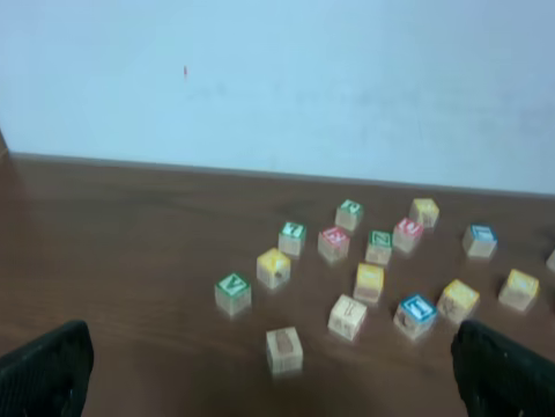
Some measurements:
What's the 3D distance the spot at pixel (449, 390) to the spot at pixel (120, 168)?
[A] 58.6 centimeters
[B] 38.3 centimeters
[A] 58.6 centimeters
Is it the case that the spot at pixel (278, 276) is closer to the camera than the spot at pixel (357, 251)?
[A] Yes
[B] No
[A] Yes
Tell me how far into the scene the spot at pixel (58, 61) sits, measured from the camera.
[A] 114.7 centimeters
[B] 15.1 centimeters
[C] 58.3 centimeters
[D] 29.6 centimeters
[C] 58.3 centimeters
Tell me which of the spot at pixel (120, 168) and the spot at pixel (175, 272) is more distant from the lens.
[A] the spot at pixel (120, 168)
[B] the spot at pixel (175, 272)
[A] the spot at pixel (120, 168)
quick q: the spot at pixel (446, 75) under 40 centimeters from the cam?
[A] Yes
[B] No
[B] No
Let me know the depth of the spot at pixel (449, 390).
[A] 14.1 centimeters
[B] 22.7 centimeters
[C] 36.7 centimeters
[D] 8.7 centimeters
[C] 36.7 centimeters
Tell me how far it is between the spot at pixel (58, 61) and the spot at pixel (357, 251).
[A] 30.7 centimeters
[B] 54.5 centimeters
[B] 54.5 centimeters
